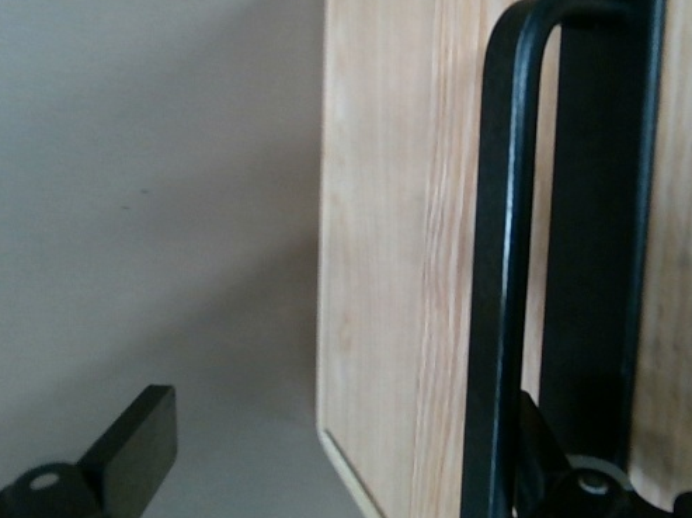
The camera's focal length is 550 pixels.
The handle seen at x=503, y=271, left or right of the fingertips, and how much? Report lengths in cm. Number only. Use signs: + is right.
4.1
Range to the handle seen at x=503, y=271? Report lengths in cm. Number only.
12.0
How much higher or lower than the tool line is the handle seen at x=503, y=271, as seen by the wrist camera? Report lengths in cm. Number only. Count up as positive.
4.2
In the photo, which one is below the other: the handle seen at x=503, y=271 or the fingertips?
the fingertips
